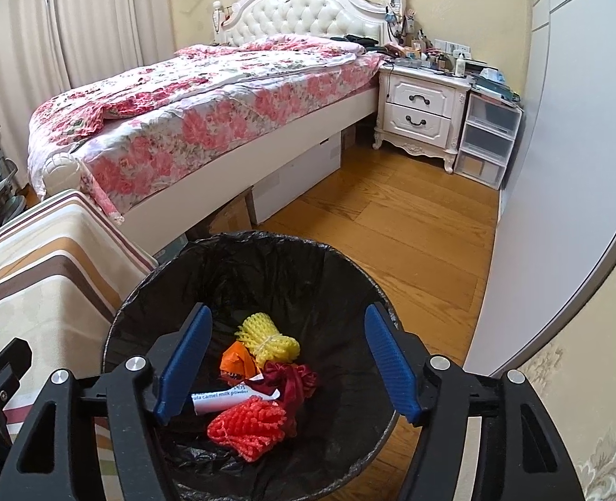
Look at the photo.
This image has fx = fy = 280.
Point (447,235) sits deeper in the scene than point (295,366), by 32.3 in.
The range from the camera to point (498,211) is 48.7 in.
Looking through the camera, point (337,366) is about 10.6 in away.
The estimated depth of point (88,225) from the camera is 10.5 in.
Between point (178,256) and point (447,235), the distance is 44.6 in.
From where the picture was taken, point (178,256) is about 10.9 in away.
